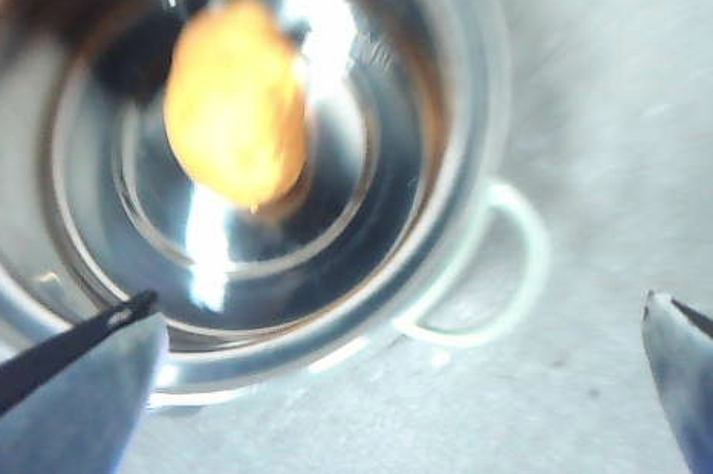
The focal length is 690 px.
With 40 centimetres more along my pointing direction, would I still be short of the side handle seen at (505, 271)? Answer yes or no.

No.

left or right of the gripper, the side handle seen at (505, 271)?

Should be right.

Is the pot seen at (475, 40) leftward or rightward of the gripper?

My answer: right.

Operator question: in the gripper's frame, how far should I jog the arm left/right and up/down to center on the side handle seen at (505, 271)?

The gripper should go 5.7 centimetres right and 12.0 centimetres down.

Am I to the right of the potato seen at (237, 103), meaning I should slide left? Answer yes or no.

Yes.

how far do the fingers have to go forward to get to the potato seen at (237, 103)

Close to 17.4 centimetres.

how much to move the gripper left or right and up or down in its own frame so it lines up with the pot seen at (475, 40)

To center the pot seen at (475, 40) on the tool axis, the gripper moves 2.8 centimetres right and 2.2 centimetres up.

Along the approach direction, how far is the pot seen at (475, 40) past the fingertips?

Approx. 16.6 centimetres.

